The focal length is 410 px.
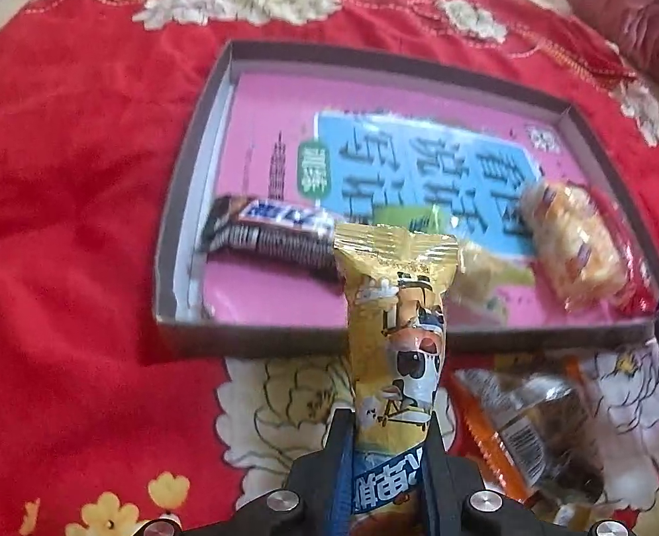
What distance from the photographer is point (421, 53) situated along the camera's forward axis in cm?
33.0

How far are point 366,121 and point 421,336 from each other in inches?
8.30

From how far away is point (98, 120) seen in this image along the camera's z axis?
22.9cm

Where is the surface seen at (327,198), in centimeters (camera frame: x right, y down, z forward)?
(-0.2, -3.9, 22.9)

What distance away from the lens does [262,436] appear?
154 mm

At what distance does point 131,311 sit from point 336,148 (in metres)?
0.155

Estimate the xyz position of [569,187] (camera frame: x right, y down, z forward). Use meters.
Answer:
(0.155, -0.057, 0.232)

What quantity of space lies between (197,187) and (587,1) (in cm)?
80.1

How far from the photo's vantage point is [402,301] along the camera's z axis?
0.106 metres

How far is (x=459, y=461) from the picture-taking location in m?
0.086

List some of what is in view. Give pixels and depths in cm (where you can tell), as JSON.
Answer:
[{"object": "red flowered bedspread", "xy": [0, 274]}, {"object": "long yellow snack packet", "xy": [398, 340], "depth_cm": 10.1}, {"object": "dark chocolate bar", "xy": [265, 234], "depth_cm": 18.6}, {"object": "pale cracker packet", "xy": [577, 254], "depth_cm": 19.9}, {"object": "grey box lid", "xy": [179, 234], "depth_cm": 18.7}, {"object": "orange-edged clear packet", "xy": [530, 433]}]

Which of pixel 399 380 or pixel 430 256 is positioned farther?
pixel 430 256

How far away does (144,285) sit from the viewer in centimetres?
18.6

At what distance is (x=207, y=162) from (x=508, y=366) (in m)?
0.198

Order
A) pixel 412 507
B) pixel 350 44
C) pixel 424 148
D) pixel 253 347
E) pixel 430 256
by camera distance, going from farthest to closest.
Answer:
pixel 350 44 → pixel 424 148 → pixel 253 347 → pixel 430 256 → pixel 412 507

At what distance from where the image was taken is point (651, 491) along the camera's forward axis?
0.498 feet

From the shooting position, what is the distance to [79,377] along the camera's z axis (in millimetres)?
142

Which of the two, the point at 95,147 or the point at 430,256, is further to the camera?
the point at 95,147
